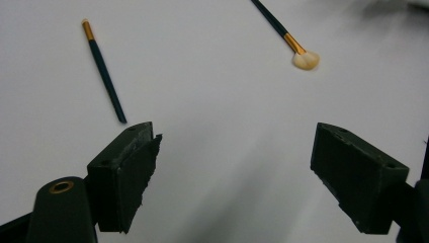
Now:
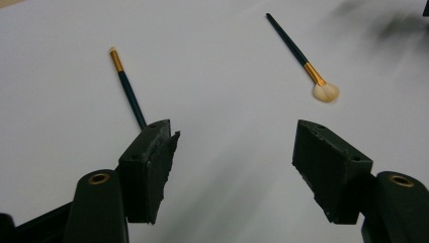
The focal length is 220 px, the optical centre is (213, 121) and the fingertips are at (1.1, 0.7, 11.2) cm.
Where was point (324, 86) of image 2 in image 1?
[304, 54]
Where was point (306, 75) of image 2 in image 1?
[285, 45]
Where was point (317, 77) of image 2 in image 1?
[297, 46]
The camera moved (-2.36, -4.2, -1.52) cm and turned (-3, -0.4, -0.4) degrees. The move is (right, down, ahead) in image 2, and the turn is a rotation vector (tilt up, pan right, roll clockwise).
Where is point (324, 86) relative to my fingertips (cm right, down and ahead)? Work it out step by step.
Match in image 1: (304, 54)
Lens distortion: small
Corrected for the turn = (304, 54) rotated by (3, 0.4, 0.4) degrees = (308, 42)
Parallax in y = 42 - 86 = -44 px
Pixels from centre = 42 - 121 = -79 px
Depth = (focal length * move down - pixels from centre * move ahead) / parallax = (220 * (-4.2) - (-79) * (-1.52)) / (-44) = (-924 - 120.08) / (-44) = -1044.08 / (-44) = 23.7 cm
Right of the camera = (x - centre x) * depth / focal length = (324 - 213) * 23.7 / 220 = 12.0 cm
Down from the camera = (y - centre y) * depth / focal length = (86 - 121) * 23.7 / 220 = -3.8 cm
From the fingertips = (right, down, depth) - fingertips = (12.0, -3.8, 23.7) - (1.1, 0.7, 11.2) = (10.9, -4.5, 12.5) cm
Is that point where the fingertips would close? no
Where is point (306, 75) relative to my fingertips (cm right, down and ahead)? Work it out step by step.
Match in image 1: (285, 45)
Lens distortion: small
Corrected for the turn = (285, 45) rotated by (3, 0.4, 0.4) degrees = (289, 32)
Parallax in y = 32 - 75 = -43 px
Pixels from centre = 32 - 121 = -89 px
Depth = (focal length * move down - pixels from centre * move ahead) / parallax = (220 * (-4.2) - (-89) * (-1.52)) / (-43) = (-924 - 135.28) / (-43) = -1059.28 / (-43) = 24.6 cm
Right of the camera = (x - centre x) * depth / focal length = (306 - 213) * 24.6 / 220 = 10.4 cm
Down from the camera = (y - centre y) * depth / focal length = (75 - 121) * 24.6 / 220 = -5.1 cm
From the fingertips = (right, down, depth) - fingertips = (10.4, -5.1, 24.6) - (1.1, 0.7, 11.2) = (9.3, -5.8, 13.4) cm
Is that point where the fingertips would close? no
